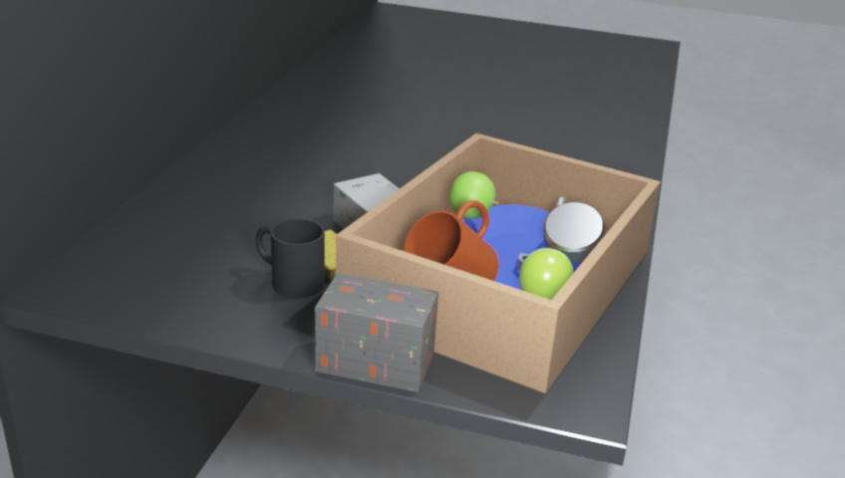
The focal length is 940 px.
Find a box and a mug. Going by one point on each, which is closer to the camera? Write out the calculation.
Box: at (376, 332), depth ≈ 107.7 cm
Mug: at (444, 241), depth ≈ 126.4 cm
Comparison: 107.7 < 126.4
Closer to the camera: box
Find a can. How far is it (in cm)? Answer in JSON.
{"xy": [573, 230], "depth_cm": 129.2}
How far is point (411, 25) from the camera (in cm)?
237.7
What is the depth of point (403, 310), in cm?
108.4
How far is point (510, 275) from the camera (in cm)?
130.0
